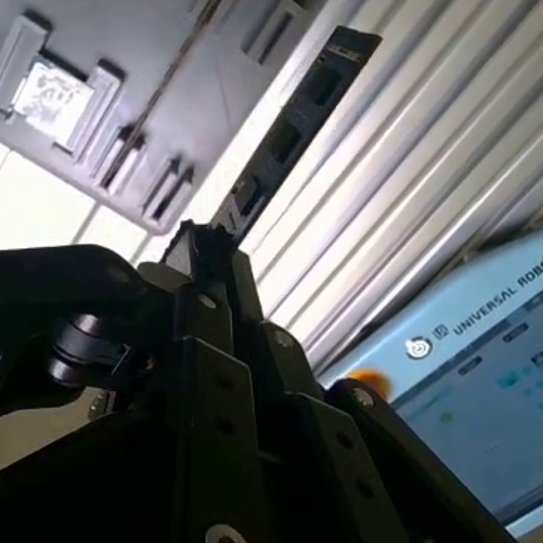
Q: Suppose a half-photo thumbnail must exclude the processor chip at (52, 98). Which half, left or right, should it show?
A: right
Q: With the camera turning leftward, would whatever is at the centre of the current view leave the shot earlier or later than the processor chip at (52, 98)?
A: earlier
